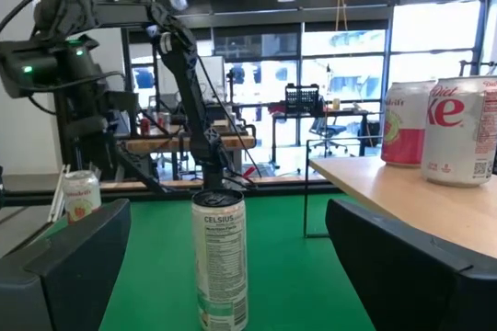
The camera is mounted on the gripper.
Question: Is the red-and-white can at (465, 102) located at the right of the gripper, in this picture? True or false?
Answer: True.

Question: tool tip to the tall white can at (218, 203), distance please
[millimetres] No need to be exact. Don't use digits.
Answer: One hundred sixty-seven millimetres.

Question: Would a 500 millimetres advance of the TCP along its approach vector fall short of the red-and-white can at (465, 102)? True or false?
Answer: False.

